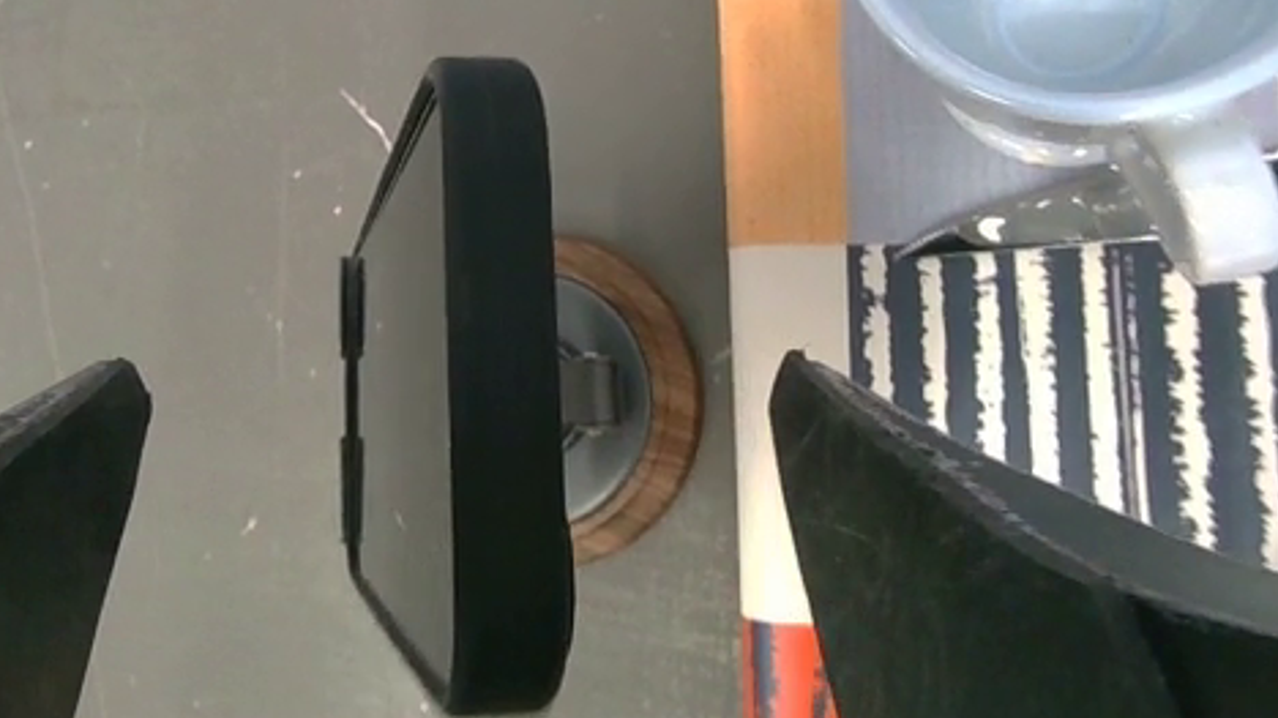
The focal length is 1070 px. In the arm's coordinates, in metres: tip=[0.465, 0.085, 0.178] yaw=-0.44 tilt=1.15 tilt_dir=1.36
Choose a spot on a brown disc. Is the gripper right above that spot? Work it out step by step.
Brown disc: at (604, 271)
Spot straight below the gripper: (718, 431)
Error right in the image ≈ -0.028 m
Error up in the image ≈ 0.044 m
Image right, in the arm's axes = (cos(yaw), sin(yaw)) = (cos(-0.44), sin(-0.44)) = (0.905, -0.426)
Image up, in the arm's axes = (-sin(yaw), cos(yaw)) = (0.426, 0.905)
Move = error right × image right + error up × image up = -0.028 × (0.905, -0.426) + 0.044 × (0.426, 0.905) = (-0.007, 0.052) m
Target = tip + move = (0.465, 0.085) + (-0.007, 0.052) = (0.458, 0.137) m
Length of the move = √((-0.007)² + 0.052²) = 0.052 m
Lined up (within 0.02 m)? 0.052 ≥ 0.02, so no
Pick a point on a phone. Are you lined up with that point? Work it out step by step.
Phone: at (451, 446)
Spot straight below the gripper: (718, 431)
Error right in the image ≈ 0.017 m, after correcting for the viewing angle (in raw pixels, the point is left of the landing spot)
Error up in the image ≈ -0.010 m
Image right, in the arm's axes = (cos(yaw), sin(yaw)) = (cos(-0.44), sin(-0.44)) = (0.905, -0.426)
Image up, in the arm's axes = (-sin(yaw), cos(yaw)) = (0.426, 0.905)
Move = error right × image right + error up × image up = 0.017 × (0.905, -0.426) + (-0.010) × (0.426, 0.905) = (0.011, -0.016) m
Target = tip + move = (0.465, 0.085) + (0.011, -0.016) = (0.476, 0.069) m
Length of the move = √(0.011² + (-0.016)²) = 0.019 m
Lined up (within 0.02 m)? 0.019 < 0.02, so yes
